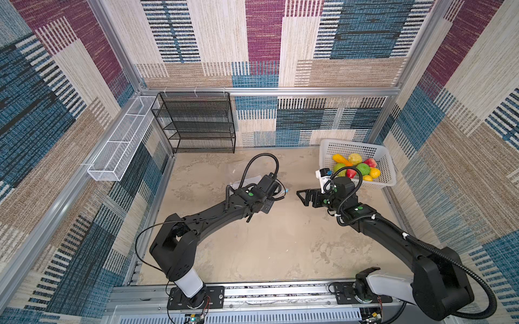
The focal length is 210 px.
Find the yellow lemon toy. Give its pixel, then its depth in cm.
(374, 172), 104.2 cm
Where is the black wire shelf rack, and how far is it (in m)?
(193, 122), 1.115 m
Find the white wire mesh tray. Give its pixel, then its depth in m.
(113, 161), 0.719 m
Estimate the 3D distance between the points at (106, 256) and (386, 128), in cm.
138.0
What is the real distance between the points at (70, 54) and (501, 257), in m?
1.38
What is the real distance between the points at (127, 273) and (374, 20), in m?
1.39
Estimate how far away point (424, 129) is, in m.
0.83
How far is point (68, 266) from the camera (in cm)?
60.1
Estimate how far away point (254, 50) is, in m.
0.83
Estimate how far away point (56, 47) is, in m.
0.57
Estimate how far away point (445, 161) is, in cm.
73.7
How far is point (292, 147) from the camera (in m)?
1.26
